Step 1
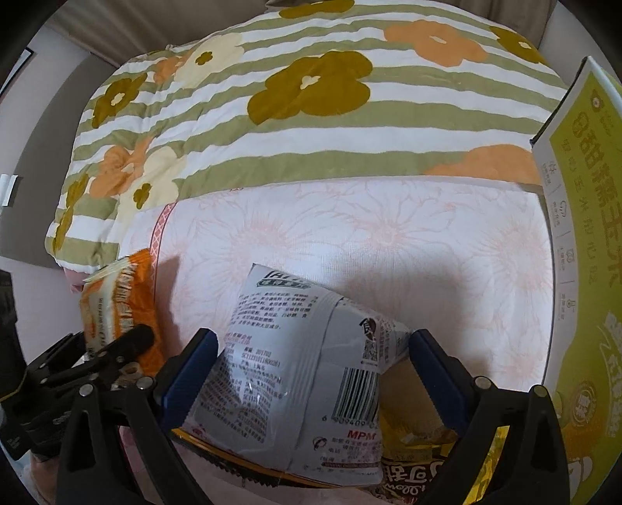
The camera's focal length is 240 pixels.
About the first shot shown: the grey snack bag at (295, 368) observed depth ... 81 mm.
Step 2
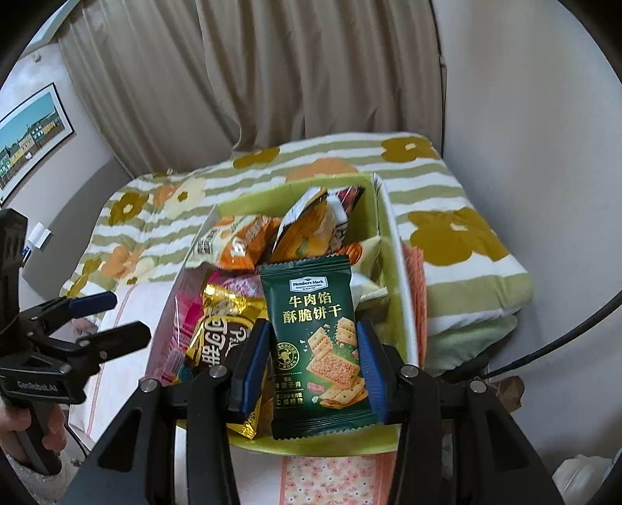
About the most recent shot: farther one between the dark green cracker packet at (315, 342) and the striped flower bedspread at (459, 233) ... The striped flower bedspread.
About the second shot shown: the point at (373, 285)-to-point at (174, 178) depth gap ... 1088 mm.
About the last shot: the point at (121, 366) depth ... 328 mm.
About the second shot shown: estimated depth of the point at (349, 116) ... 1091 mm.
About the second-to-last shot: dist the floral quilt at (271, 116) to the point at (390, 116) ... 222 mm.
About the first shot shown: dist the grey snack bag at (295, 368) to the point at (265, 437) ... 31 mm.
